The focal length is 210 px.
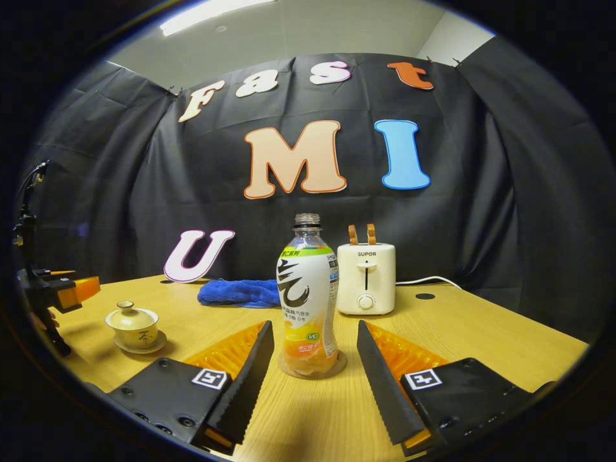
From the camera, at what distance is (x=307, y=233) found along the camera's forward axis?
201mm

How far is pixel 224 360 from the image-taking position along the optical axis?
0.086 meters

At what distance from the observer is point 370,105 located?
63.5cm

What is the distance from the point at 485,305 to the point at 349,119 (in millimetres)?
814

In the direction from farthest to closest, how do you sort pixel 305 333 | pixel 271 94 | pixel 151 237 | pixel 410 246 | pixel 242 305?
pixel 151 237
pixel 271 94
pixel 410 246
pixel 242 305
pixel 305 333

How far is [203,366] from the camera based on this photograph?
0.248ft

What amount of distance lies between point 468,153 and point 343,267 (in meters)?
0.622

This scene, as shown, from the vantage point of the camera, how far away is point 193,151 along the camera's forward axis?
0.868 metres

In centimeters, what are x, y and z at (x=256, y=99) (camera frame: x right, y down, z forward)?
(-25.2, -70.0, 76.3)

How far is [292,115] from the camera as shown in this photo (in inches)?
29.00

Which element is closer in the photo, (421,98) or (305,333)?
(305,333)

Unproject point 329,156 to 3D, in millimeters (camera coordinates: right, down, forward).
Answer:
(74, -304, 697)

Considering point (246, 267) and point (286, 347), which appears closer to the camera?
point (286, 347)

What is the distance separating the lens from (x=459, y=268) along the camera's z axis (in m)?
0.540

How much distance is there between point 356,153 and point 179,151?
0.938m

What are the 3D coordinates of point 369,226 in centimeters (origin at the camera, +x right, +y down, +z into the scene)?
(15.4, -1.4, 49.6)

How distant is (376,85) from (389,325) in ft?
3.151

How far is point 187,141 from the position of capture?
891mm

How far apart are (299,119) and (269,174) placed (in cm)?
29.3

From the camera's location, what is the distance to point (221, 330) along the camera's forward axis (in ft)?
1.088

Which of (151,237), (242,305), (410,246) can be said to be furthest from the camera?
(151,237)

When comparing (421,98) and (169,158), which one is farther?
(169,158)
